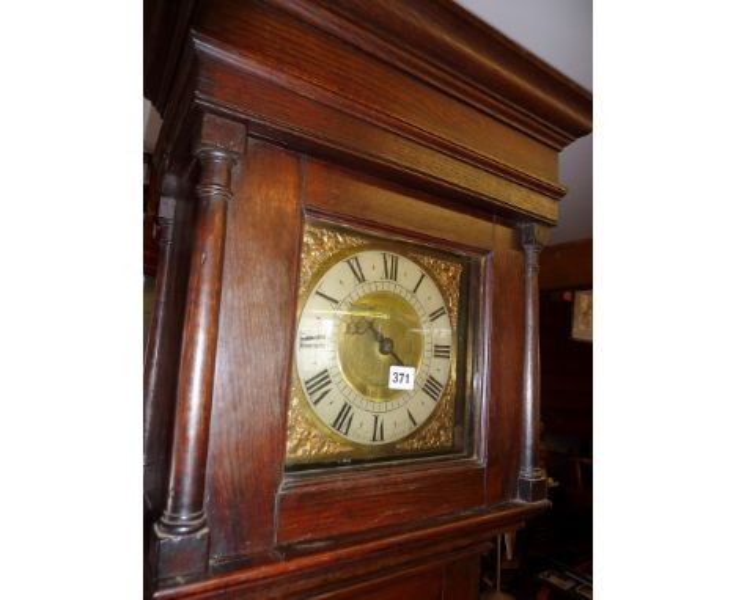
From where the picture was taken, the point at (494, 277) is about 27.6 in away.
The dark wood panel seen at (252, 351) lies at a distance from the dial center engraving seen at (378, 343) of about 6.0 in.
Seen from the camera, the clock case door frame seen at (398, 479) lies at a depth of 23.3 in.
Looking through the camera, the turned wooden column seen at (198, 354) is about 18.7 in away.
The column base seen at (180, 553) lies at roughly 17.9 in from the camera.
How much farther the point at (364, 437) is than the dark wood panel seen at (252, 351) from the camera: 3.0 in.
